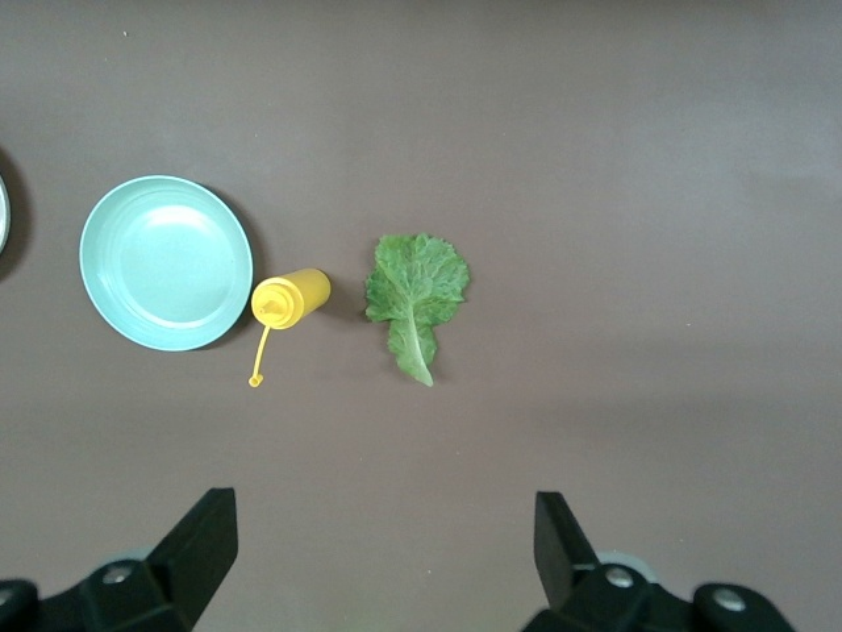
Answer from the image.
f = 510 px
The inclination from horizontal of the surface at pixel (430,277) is 18°.
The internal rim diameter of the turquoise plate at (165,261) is 185 mm.
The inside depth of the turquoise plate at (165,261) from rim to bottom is 18 mm.
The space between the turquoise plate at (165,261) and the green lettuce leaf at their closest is 131 mm.
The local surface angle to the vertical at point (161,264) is 89°.
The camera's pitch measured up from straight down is 10°.
